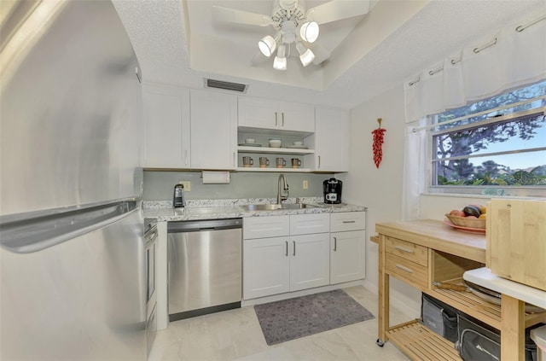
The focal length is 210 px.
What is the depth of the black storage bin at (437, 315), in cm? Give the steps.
Opposite edges: (422, 293), (455, 343)
Physical size ≈ 41.9 cm
Apparent size = √((455 - 422)² + (343 - 293)²) = 60 px
Depth = focal length × physical size / apparent size = 210 × 41.9 / 60 = 146.7 cm
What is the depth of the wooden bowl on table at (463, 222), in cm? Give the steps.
Opposite edges: (447, 219), (485, 223)
Physical size ≈ 23.7 cm
Apparent size = √((485 - 447)² + (223 - 219)²) = 38 px
Depth = focal length × physical size / apparent size = 210 × 23.7 / 38 = 131.0 cm
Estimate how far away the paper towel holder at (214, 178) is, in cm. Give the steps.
Opposite edges: (201, 177), (230, 177)
Physical size ≈ 33.7 cm
Apparent size = 230 - 201 = 29 px
Depth = focal length × physical size / apparent size = 210 × 33.7 / 29 = 244.0 cm
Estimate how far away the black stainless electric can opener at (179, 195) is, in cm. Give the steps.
Opposite edges: (179, 183), (178, 208)
Physical size ≈ 26.8 cm
Apparent size = √((179 - 178)² + (208 - 183)²) = 25 px
Depth = focal length × physical size / apparent size = 210 × 26.8 / 25 = 225.1 cm
